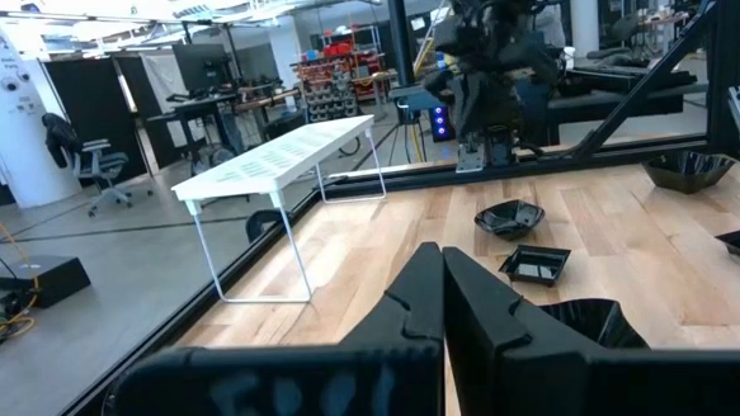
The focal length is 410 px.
Operator: Still short of the angular black plate at [536, 263] after the jaws advance 0.6 meters straight ahead?
Robot: No
Operator: Please say if the angular black plate at [536, 263] is on the left or right of the tool.
Robot: Right
Operator: How much do I need to move up or down, in my own frame, to center the gripper on the angular black plate at [536, 263] in m?
Robot: 0.162 meters down
